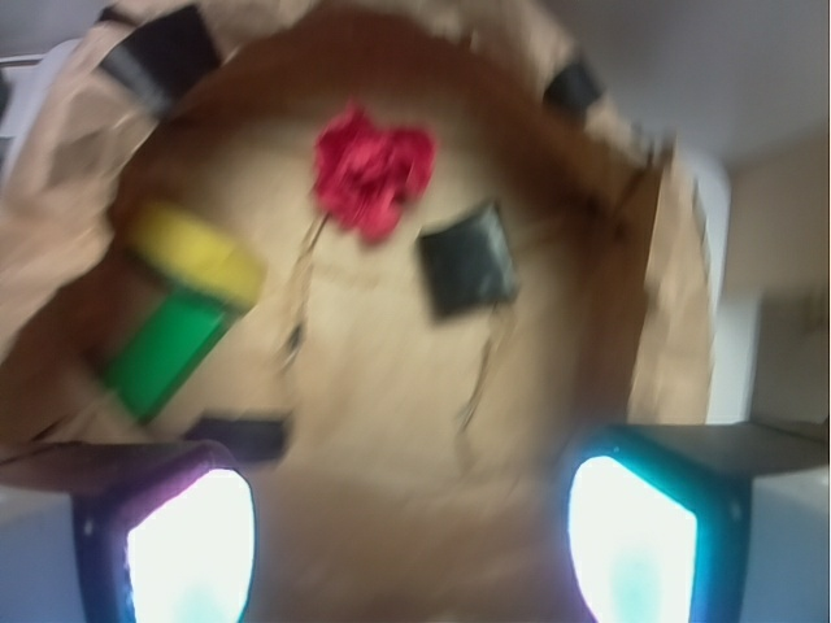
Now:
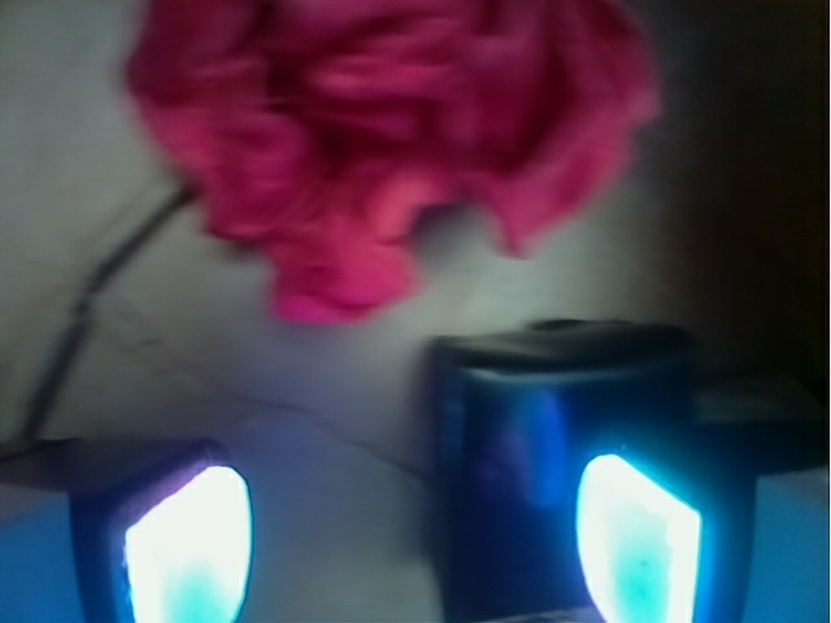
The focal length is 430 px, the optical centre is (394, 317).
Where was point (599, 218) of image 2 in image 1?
[466, 179]
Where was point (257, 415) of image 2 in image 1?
[370, 286]
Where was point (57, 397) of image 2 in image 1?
[307, 299]
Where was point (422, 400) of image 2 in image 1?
[424, 265]
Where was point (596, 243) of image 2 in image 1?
[468, 188]
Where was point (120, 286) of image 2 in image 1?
[315, 258]
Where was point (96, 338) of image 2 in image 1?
[313, 276]
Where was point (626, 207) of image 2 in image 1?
[474, 171]
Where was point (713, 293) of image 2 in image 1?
[522, 189]
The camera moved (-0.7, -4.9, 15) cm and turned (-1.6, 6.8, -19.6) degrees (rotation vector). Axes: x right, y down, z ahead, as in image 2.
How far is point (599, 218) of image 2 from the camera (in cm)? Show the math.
In image 1: (466, 179)
Lens distortion: small
Without the rotation = (466, 179) rotated by (1.6, -6.8, 19.6) degrees = (459, 192)
Shift in x = 459 - 599 = -140 px
Pixels from centre = 459 - 394 = 65 px
Depth = (focal length * move right - pixels from centre * move ahead) / shift = (430 * (-0.7) - 65 * 15) / (-140) = (-301 - 975) / (-140) = -1276 / (-140) = 9.1 cm
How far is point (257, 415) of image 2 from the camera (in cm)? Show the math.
In image 1: (370, 286)
Lens distortion: small
Without the rotation = (370, 286) rotated by (1.6, -6.8, 19.6) degrees = (333, 259)
Shift in y = 259 - 415 = -156 px
Pixels from centre = 259 - 317 = -58 px
Depth = (focal length * move down - pixels from centre * move ahead) / shift = (430 * (-4.9) - (-58) * 15) / (-156) = (-2107 - (-870)) / (-156) = -1237 / (-156) = 7.9 cm
